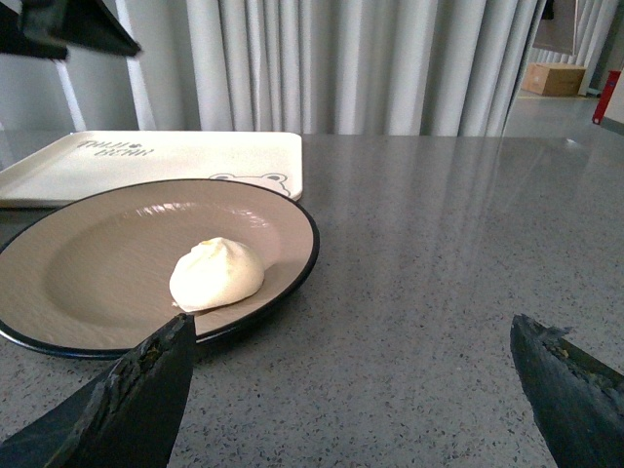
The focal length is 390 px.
Need depth of the speckled grey table at (440, 245) from the camera. -> 38.5 centimeters.
What distance is the small white pleated steamed bun at (216, 273) from the camera at? -> It's about 23.1 centimeters away.
Which of pixel (334, 127) and pixel (291, 263) is the camera farther from? -> Farther: pixel (334, 127)
How far from the camera would you say the round taupe-beige plate at (98, 259) is? -> The round taupe-beige plate at (98, 259) sits about 30.3 centimeters away.
How far away from the viewer does pixel (19, 281) sit? -> Roughly 24.5 centimeters from the viewpoint.
What's the spatial distance between the cream-white rectangular tray at (147, 161) and the speckled grey table at (440, 245)? -> It comes to 42.7 centimeters.
